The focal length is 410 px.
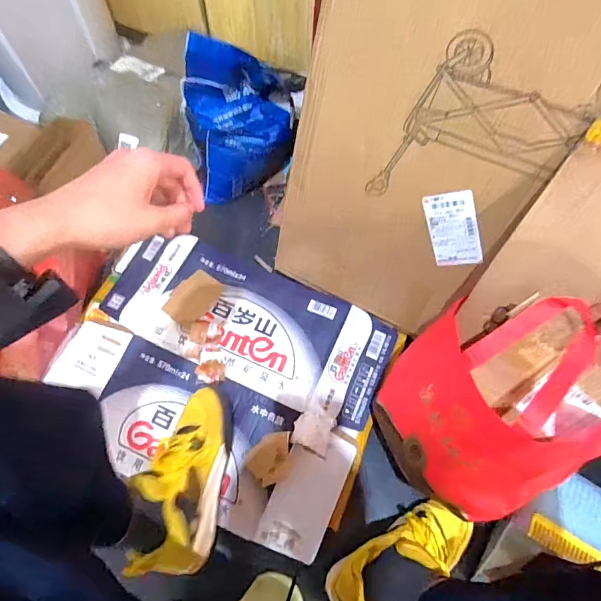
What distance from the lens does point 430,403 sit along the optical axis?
0.586 meters

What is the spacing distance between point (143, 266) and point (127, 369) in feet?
0.747

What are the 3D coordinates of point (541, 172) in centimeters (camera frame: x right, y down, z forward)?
(33.0, -17.5, 56.3)

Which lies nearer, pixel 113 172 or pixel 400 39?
pixel 113 172

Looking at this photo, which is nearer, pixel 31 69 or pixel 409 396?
pixel 409 396

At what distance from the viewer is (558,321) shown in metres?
0.518

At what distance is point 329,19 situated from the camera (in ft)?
1.887

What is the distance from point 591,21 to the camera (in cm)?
45.9

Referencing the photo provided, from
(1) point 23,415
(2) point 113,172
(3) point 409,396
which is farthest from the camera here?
(3) point 409,396

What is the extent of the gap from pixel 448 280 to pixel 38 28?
1.150 m

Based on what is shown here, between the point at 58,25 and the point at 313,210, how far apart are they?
2.754 feet

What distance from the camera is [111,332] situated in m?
0.849

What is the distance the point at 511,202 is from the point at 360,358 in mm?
396

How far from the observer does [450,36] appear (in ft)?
1.699

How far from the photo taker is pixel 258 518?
0.732 m

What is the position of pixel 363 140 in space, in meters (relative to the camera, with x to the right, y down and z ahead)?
(0.100, -0.253, 0.651)

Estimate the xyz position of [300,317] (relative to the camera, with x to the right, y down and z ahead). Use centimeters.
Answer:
(0.1, 3.6, 86.5)

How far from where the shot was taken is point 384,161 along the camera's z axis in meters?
0.653

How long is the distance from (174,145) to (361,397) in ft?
2.493

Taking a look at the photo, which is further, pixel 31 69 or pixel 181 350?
pixel 31 69

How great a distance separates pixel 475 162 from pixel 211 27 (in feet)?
3.135

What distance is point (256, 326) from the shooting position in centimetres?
85.5

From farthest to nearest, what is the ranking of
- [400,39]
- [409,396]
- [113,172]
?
[409,396]
[400,39]
[113,172]
